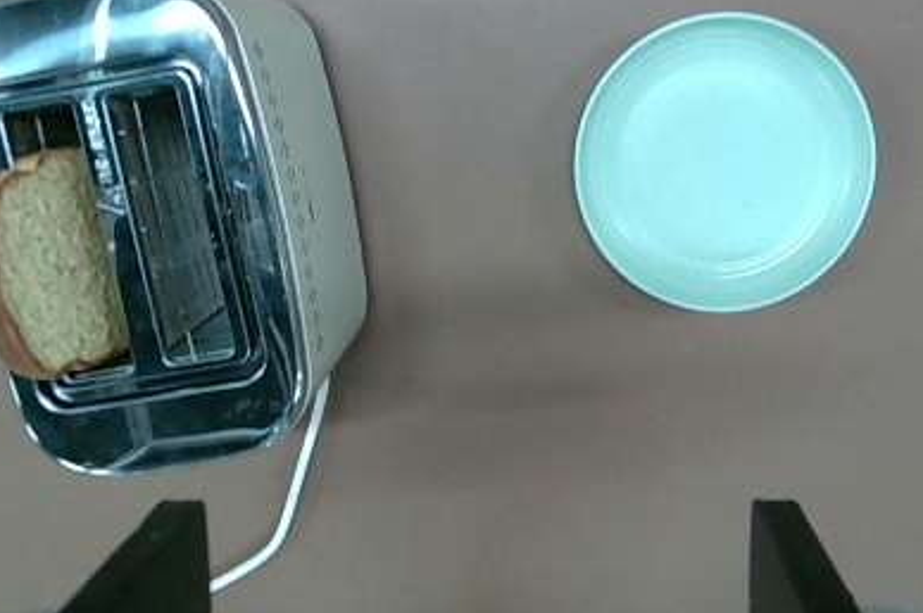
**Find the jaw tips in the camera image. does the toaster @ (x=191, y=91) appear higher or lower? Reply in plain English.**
The toaster @ (x=191, y=91) is higher in the camera image.

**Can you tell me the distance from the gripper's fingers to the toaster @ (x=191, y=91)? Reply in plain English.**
It's 0.334 m.

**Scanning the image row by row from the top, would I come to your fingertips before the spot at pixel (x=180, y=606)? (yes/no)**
Yes.

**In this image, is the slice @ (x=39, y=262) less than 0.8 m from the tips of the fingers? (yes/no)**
yes

